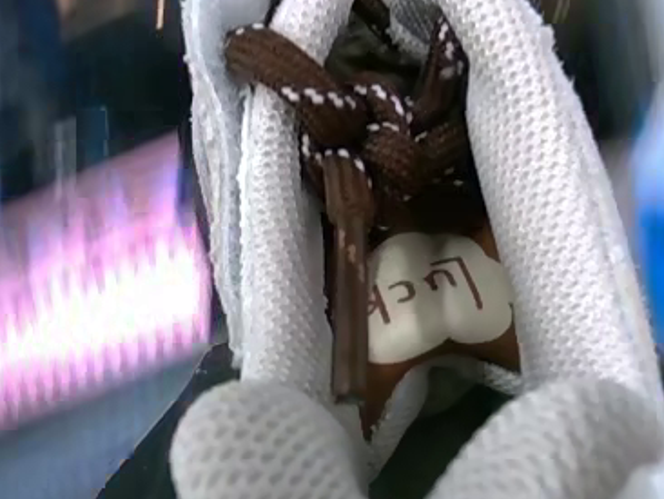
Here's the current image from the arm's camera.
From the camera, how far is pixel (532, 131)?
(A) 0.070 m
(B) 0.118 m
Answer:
A
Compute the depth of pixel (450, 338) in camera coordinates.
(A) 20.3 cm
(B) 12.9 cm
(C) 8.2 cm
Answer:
C
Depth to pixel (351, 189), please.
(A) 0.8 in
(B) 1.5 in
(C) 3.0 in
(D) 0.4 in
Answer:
C
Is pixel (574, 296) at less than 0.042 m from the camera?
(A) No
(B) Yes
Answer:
A
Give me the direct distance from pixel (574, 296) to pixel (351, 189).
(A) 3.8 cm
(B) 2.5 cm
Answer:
B
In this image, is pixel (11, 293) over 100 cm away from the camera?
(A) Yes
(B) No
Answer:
B
